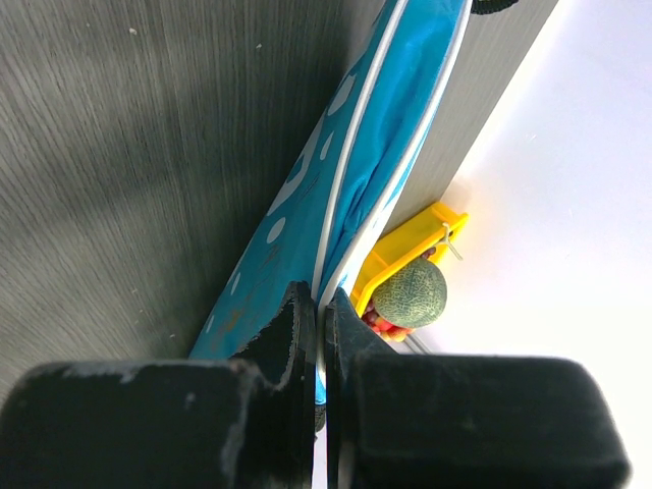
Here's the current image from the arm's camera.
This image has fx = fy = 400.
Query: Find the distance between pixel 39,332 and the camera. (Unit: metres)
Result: 0.278 metres from the camera.
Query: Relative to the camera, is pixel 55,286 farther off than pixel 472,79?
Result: nope
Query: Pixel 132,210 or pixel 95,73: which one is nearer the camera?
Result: Pixel 95,73 is nearer.
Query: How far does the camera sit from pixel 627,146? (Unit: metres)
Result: Maybe 0.492 metres.
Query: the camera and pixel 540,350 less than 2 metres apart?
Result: yep
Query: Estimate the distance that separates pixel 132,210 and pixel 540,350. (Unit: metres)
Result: Somewhere around 0.767 metres.
